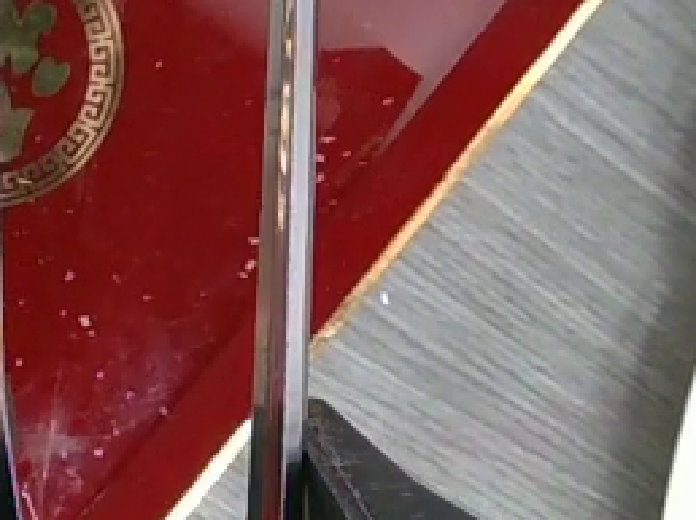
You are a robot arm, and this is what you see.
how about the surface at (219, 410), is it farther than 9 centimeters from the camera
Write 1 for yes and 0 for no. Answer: 1
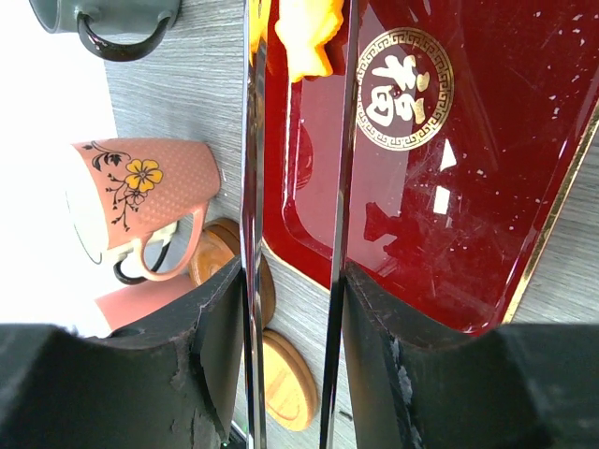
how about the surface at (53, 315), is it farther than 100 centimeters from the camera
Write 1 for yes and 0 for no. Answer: 0
